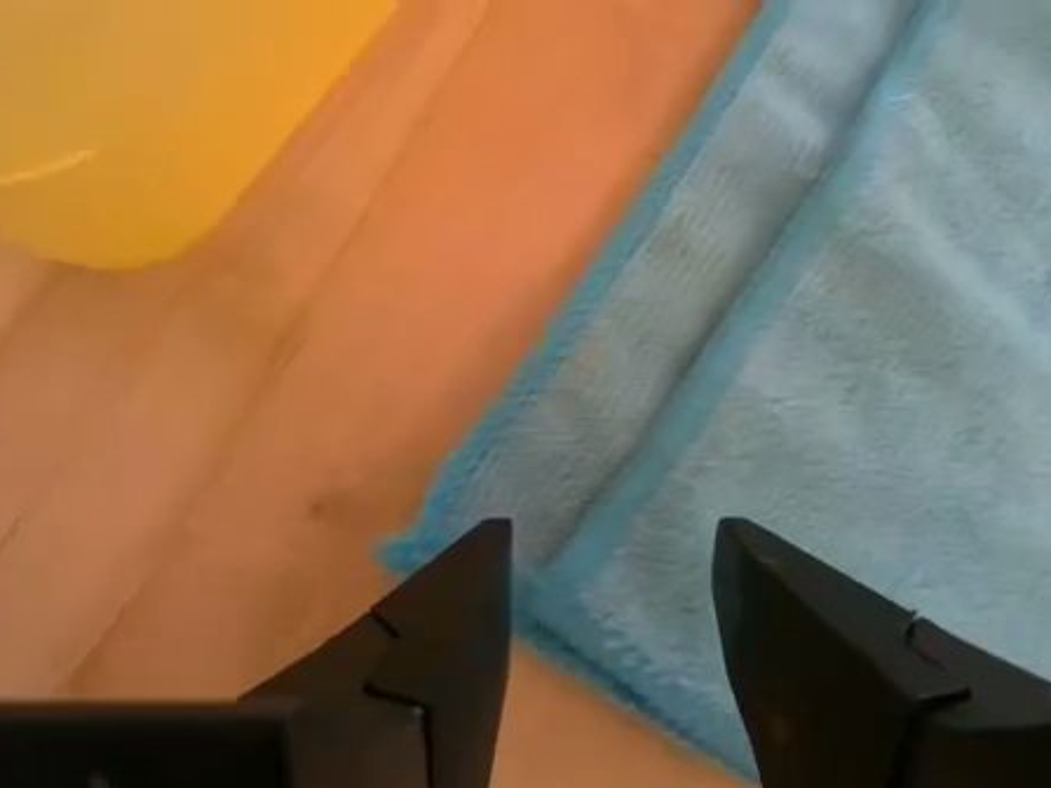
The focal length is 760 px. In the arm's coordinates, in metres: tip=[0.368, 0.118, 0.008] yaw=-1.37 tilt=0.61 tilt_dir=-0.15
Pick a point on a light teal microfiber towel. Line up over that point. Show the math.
Light teal microfiber towel: pixel (916, 348)
Where the gripper would land: (587, 566)
Gap right in the image ≈ 0.066 m
Gap up in the image ≈ 0.042 m
Image right, in the arm's axes = (cos(yaw), sin(yaw)) = (cos(-1.37), sin(-1.37)) = (0.199, -0.980)
Image up, in the arm's axes = (-sin(yaw), cos(yaw)) = (0.980, 0.199)
Move = gap right × image right + gap up × image up = 0.066 × (0.199, -0.980) + 0.042 × (0.980, 0.199) = (0.054, -0.056) m
Goal = tip + move = (0.368, 0.118) + (0.054, -0.056) = (0.422, 0.062) m
Length of the move = √(0.054² + (-0.056)²) = 0.078 m
Lined up to begin with (within 0.02 m)? 0.078 ≥ 0.02, so no
